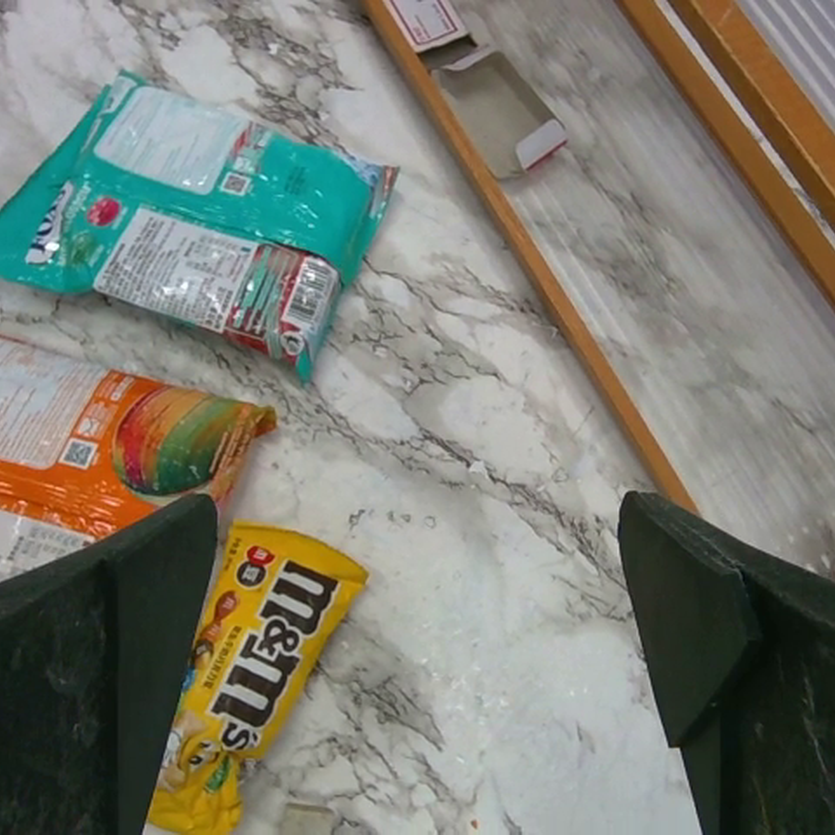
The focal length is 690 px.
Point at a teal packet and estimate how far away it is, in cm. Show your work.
Location: (173, 207)
Opposite edges: (40, 166), (353, 277)
Apparent span = sqrt((353 - 40)**2 + (277 - 166)**2) = 332 px
True span ~ 16.2 cm
Depth = focal length * true span / apparent span = 690 * 16.2 / 332 = 33.7 cm
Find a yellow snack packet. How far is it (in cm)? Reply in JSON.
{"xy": [284, 590], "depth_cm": 29.3}
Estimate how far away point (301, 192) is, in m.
0.344
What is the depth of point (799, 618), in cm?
7.9
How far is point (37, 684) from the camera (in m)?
0.081
